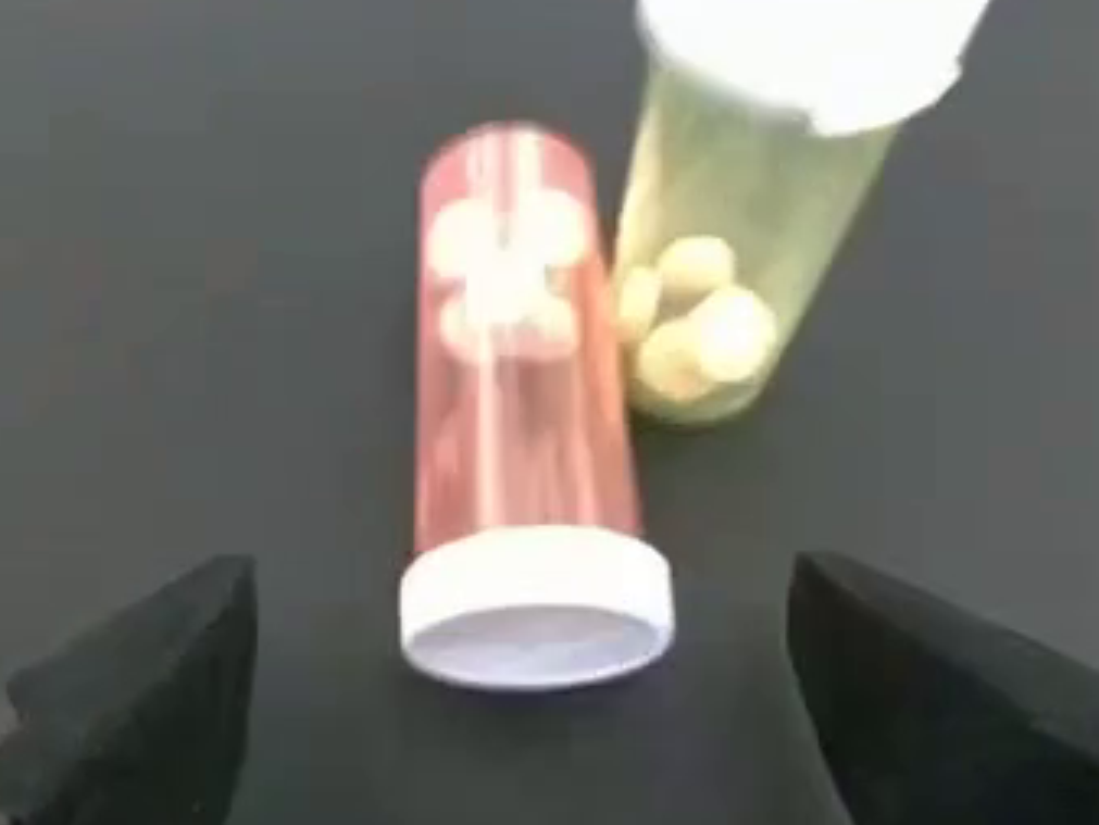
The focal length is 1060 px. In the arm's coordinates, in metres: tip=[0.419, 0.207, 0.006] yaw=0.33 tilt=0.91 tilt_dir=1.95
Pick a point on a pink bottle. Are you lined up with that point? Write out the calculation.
Pink bottle: at (520, 405)
Where the gripper would land, going straight down: (521, 593)
Gap right in the image ≈ 0.000 m
Gap up in the image ≈ 0.016 m
Image right, in the arm's axes = (cos(yaw), sin(yaw)) = (cos(0.33), sin(0.33)) = (0.946, 0.324)
Image up, in the arm's axes = (-sin(yaw), cos(yaw)) = (-0.324, 0.946)
Move = gap right * image right + gap up * image up = 0.000 * (0.946, 0.324) + 0.016 * (-0.324, 0.946) = (-0.005, 0.015) m
New position = tip + move = (0.419, 0.207) + (-0.005, 0.015) = (0.414, 0.222) m
Length of the move = sqrt((-0.005)^2 + 0.015^2) = 0.016 m
Lined up (within 0.02 m)? 0.016 < 0.02, so yes
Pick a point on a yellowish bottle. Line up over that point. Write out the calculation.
Yellowish bottle: at (777, 122)
Where the gripper would land, going straight down: (521, 593)
Gap right in the image ≈ 0.021 m
Gap up in the image ≈ 0.024 m
Image right, in the arm's axes = (cos(yaw), sin(yaw)) = (cos(0.33), sin(0.33)) = (0.946, 0.324)
Image up, in the arm's axes = (-sin(yaw), cos(yaw)) = (-0.324, 0.946)
Move = gap right * image right + gap up * image up = 0.021 * (0.946, 0.324) + 0.024 * (-0.324, 0.946) = (0.012, 0.030) m
New position = tip + move = (0.419, 0.207) + (0.012, 0.030) = (0.431, 0.237) m
Length of the move = sqrt(0.012^2 + 0.030^2) = 0.032 m
Lined up to begin with (within 0.02 m)? 0.032 >= 0.02, so no
